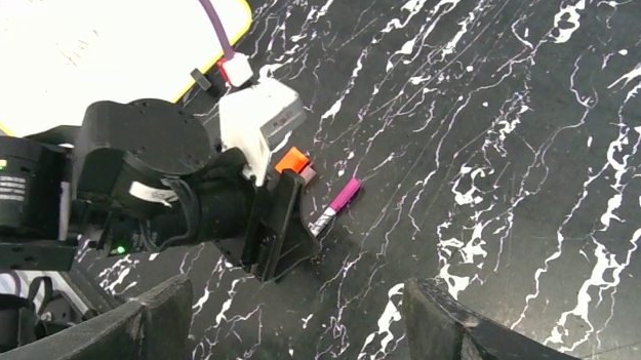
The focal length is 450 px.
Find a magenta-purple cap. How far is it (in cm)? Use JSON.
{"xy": [352, 187], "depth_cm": 46.6}
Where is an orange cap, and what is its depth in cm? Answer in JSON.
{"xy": [297, 157], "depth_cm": 50.0}
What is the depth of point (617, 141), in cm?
38.4
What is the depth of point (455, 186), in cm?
43.1
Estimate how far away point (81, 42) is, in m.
0.56
